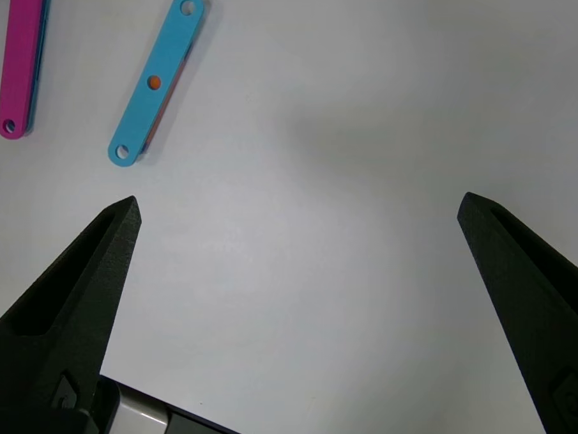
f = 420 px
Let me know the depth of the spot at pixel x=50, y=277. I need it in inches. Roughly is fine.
3 in.
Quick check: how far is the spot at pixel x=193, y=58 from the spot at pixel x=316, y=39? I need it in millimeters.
81 mm.
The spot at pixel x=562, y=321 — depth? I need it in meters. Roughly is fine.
0.08 m.
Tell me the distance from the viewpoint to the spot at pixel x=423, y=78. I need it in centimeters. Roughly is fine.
27 cm.
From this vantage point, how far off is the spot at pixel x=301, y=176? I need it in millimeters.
282 mm.
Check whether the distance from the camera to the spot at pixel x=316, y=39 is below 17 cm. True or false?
False.
